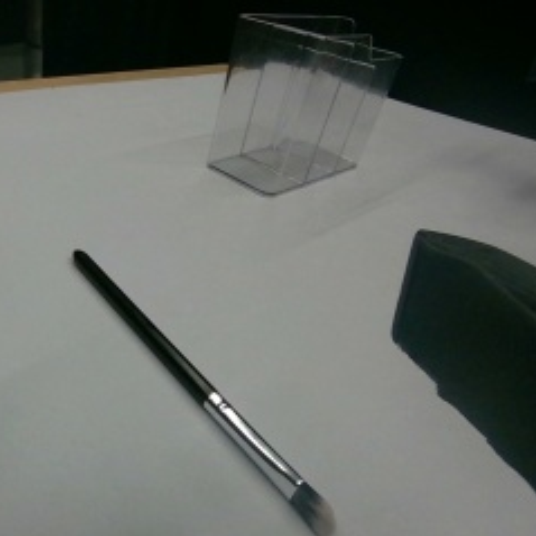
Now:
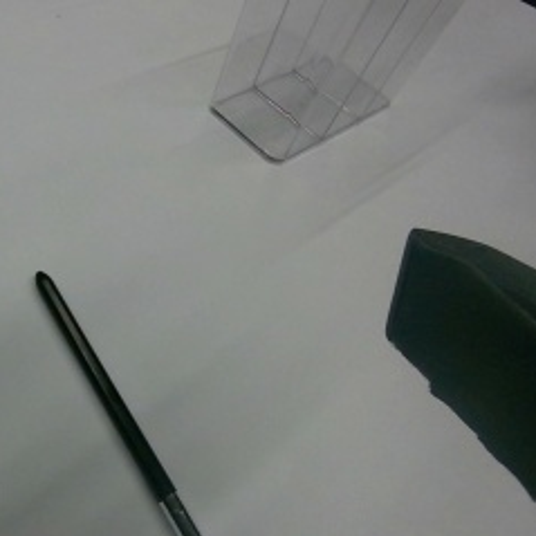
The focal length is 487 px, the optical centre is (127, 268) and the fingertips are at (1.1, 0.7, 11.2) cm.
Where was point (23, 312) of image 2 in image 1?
[63, 278]
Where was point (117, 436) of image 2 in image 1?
[155, 358]
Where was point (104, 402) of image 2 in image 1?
[143, 336]
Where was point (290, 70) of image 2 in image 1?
[269, 146]
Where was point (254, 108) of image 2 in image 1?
[244, 165]
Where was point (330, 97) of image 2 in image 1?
[303, 159]
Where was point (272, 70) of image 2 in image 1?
[254, 146]
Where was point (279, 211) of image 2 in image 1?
[277, 225]
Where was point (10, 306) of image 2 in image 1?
[51, 274]
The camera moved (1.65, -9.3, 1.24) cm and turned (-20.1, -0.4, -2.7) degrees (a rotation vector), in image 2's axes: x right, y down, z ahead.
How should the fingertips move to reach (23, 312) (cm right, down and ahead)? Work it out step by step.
Match in image 1: (63, 278)
Lens distortion: small
With the camera's turn undone = (63, 278) rotated by (20.1, 0.4, 2.7) degrees = (67, 98)
Shift in y = 98 - 312 = -214 px
Pixels from centre = 98 - 268 = -170 px
Depth = (focal length * move down - pixels from centre * move ahead) / shift = (487 * (-9.3) - (-170) * 1.24) / (-214) = (-4529.1 - (-210.8)) / (-214) = -4318.3 / (-214) = 20.2 cm
Right of the camera = (x - centre x) * depth / focal length = (23 - 127) * 20.2 / 487 = -4.3 cm
Down from the camera = (y - centre y) * depth / focal length = (312 - 268) * 20.2 / 487 = 1.8 cm
Offset = (right, down, depth) - fingertips = (-4.3, 1.8, 20.2) - (1.1, 0.7, 11.2) = (-5.4, 1.1, 9.0) cm
Between the fingers? no
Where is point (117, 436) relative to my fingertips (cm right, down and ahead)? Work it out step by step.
Match in image 1: (155, 358)
Lens distortion: small
With the camera's turn undone = (155, 358) rotated by (20.1, 0.4, 2.7) degrees = (158, 187)
Shift in y = 187 - 436 = -249 px
Pixels from centre = 187 - 268 = -81 px
Depth = (focal length * move down - pixels from centre * move ahead) / shift = (487 * (-9.3) - (-81) * 1.24) / (-249) = (-4529.1 - (-100.44)) / (-249) = -4428.66 / (-249) = 17.8 cm
Right of the camera = (x - centre x) * depth / focal length = (117 - 127) * 17.8 / 487 = -0.4 cm
Down from the camera = (y - centre y) * depth / focal length = (436 - 268) * 17.8 / 487 = 6.1 cm
Offset = (right, down, depth) - fingertips = (-0.4, 6.1, 17.8) - (1.1, 0.7, 11.2) = (-1.5, 5.4, 6.6) cm
Between the fingers? no
